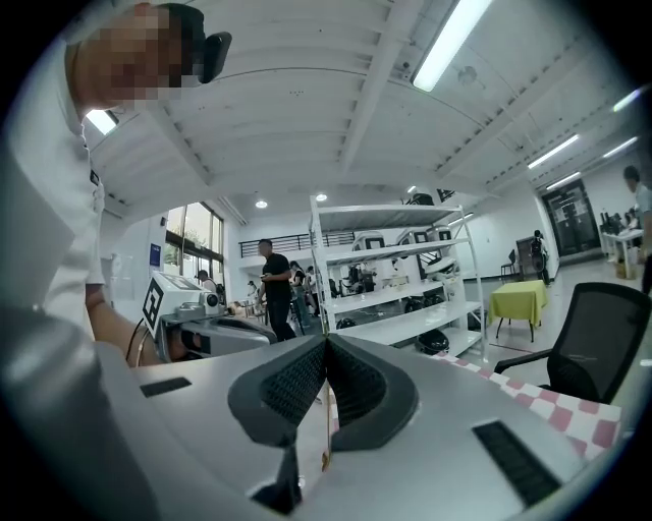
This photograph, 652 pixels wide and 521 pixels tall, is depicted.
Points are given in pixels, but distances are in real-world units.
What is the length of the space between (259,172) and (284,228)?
542.3 cm

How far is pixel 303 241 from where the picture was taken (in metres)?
7.282

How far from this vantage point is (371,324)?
1.749 metres

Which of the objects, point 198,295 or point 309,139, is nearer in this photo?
point 198,295

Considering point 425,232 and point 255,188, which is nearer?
point 425,232

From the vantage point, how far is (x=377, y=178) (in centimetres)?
218.0

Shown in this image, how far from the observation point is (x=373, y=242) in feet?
5.189

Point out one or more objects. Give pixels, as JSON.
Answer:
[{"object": "handle", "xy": [325, 462]}]

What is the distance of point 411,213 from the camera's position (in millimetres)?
1610

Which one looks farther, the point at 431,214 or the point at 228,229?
the point at 228,229

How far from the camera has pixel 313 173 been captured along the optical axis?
2012 millimetres

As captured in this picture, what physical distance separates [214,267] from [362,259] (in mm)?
5968

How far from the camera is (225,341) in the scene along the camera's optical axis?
130mm

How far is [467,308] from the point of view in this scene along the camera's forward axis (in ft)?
4.680

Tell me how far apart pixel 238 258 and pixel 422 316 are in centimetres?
752.1

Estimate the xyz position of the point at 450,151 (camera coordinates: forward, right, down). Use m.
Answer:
(1.828, 2.050, -1.822)

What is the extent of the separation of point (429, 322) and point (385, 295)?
642mm

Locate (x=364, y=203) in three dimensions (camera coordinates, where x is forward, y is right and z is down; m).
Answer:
(6.591, 1.657, -2.589)
